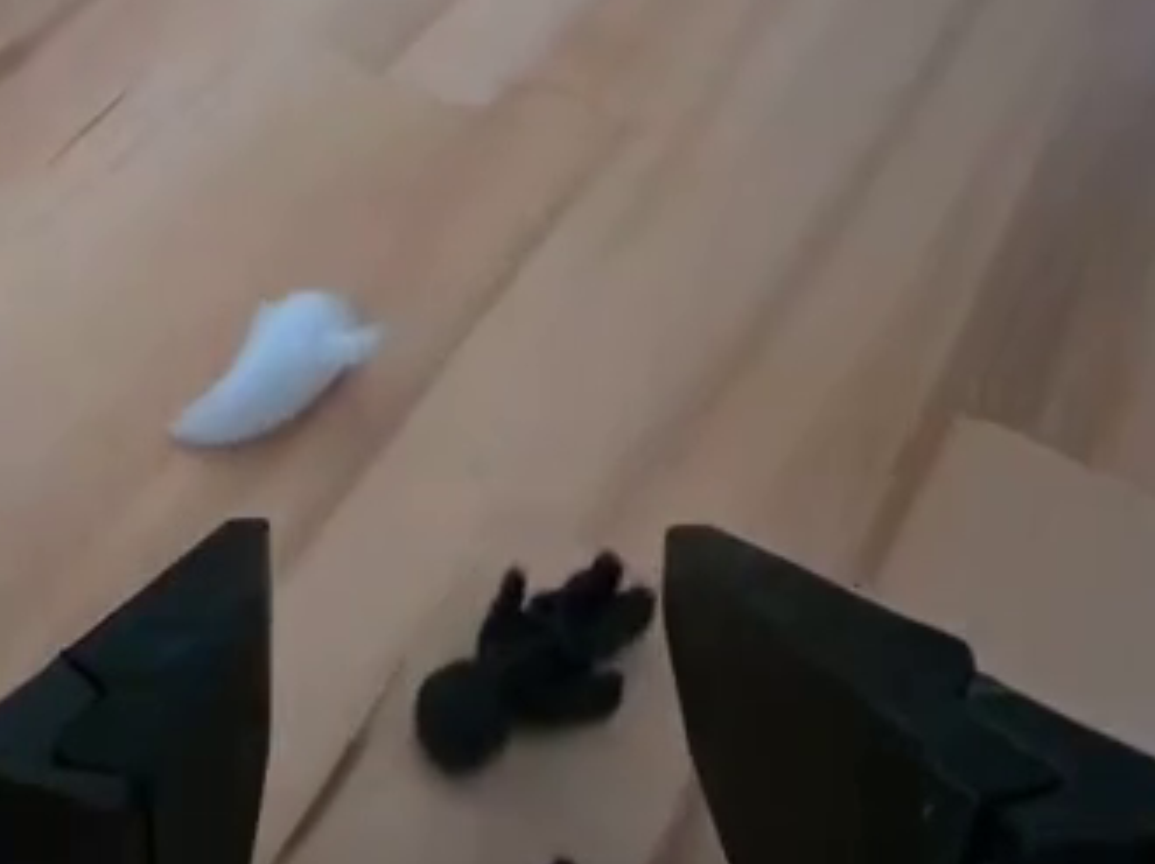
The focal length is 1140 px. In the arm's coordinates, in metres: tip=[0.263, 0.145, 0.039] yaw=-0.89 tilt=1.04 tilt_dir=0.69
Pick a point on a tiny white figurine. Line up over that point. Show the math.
Tiny white figurine: pixel (309, 341)
Going straight down, the gripper lands at: (501, 733)
Offset right in the image ≈ -0.027 m
Offset up in the image ≈ 0.060 m
Image right, in the arm's axes = (cos(yaw), sin(yaw)) = (cos(-0.89), sin(-0.89)) = (0.629, -0.777)
Image up, in the arm's axes = (-sin(yaw), cos(yaw)) = (0.777, 0.629)
Move = offset right × image right + offset up × image up = -0.027 × (0.629, -0.777) + 0.060 × (0.777, 0.629) = (0.030, 0.059) m
Target = tip + move = (0.263, 0.145) + (0.030, 0.059) = (0.293, 0.204) m
Length of the move = √(0.030² + 0.059²) = 0.066 m
Lined up before the move (within 0.02 m)? 0.066 ≥ 0.02, so no
